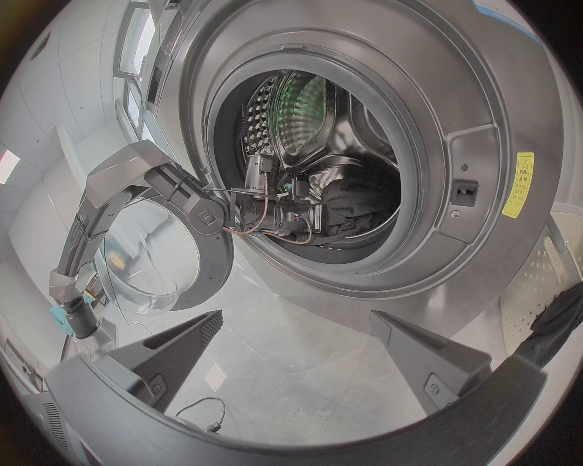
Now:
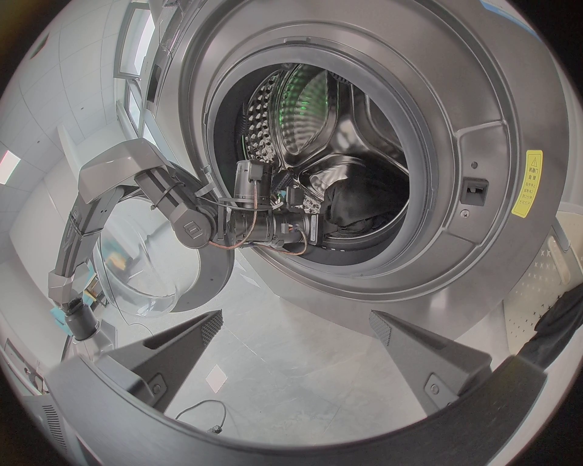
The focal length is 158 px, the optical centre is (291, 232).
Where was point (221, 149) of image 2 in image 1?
[221, 150]
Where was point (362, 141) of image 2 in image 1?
[359, 142]
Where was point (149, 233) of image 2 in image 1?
[150, 231]
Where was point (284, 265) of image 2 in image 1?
[282, 263]
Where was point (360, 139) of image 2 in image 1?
[358, 140]
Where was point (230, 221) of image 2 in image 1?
moved
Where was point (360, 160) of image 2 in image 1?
[357, 160]
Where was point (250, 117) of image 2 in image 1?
[250, 118]
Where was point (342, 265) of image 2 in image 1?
[338, 264]
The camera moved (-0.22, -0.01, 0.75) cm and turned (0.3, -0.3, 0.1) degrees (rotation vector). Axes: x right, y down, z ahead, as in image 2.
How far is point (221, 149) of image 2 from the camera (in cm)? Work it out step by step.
In image 1: (221, 150)
Lens distortion: too large to triangulate
Estimated depth ≈ 23.2 cm
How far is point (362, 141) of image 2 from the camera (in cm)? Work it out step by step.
In image 1: (359, 142)
Lens distortion: too large to triangulate
Estimated depth ≈ 33.2 cm
